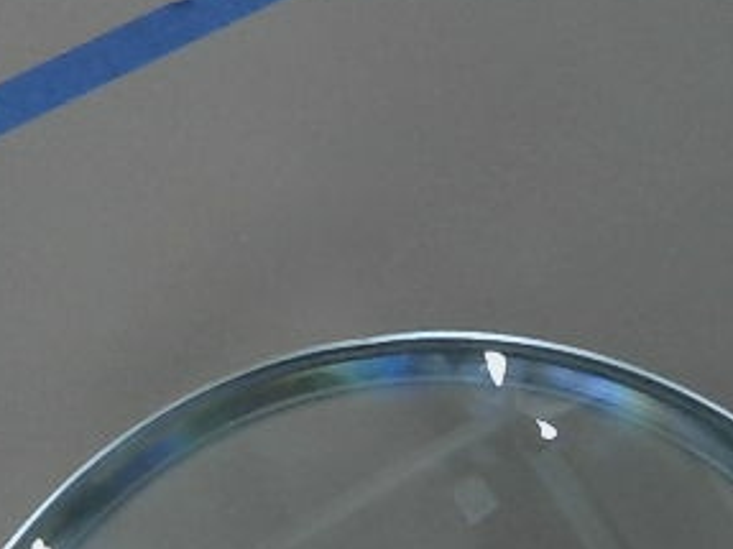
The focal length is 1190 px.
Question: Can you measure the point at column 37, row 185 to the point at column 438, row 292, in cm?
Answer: 8.5 centimeters

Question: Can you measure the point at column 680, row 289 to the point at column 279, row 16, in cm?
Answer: 10.1 centimeters

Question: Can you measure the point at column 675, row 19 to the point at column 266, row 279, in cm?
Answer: 10.2 centimeters

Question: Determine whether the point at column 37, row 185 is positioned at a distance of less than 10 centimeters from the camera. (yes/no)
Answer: no

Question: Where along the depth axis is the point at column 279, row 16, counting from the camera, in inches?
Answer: 9.8 inches

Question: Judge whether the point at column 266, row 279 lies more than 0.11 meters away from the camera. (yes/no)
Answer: yes

